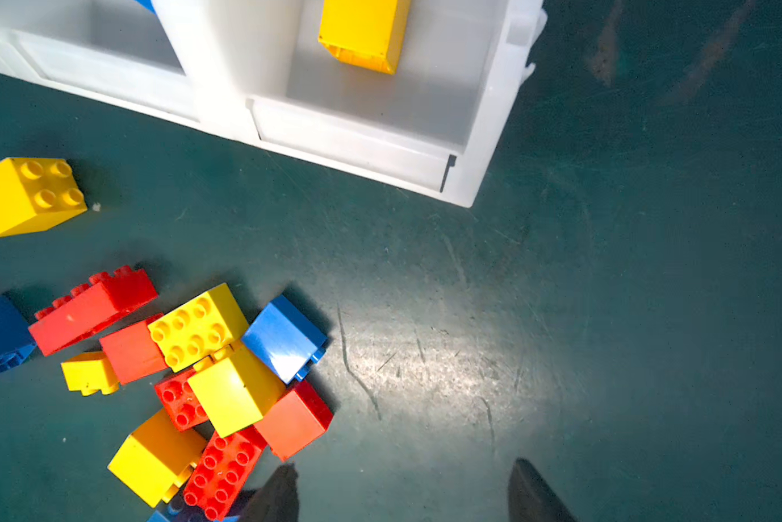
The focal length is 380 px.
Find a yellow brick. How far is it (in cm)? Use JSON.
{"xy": [26, 196], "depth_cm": 21.6}
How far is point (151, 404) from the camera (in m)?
0.27
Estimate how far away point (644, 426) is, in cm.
22.1
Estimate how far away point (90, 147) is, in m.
0.24
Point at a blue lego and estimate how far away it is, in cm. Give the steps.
Location: (284, 338)
Edge pixels: (257, 315), (312, 365)
Span in pixels = sqrt((312 - 257)^2 + (365 - 315)^2) = 74 px
Actual span: about 4.3 cm
Distance = focal length * actual span / span in pixels = 380 * 4.3 / 74 = 22.1 cm
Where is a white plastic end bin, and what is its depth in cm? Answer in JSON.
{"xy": [23, 13], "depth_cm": 18.6}
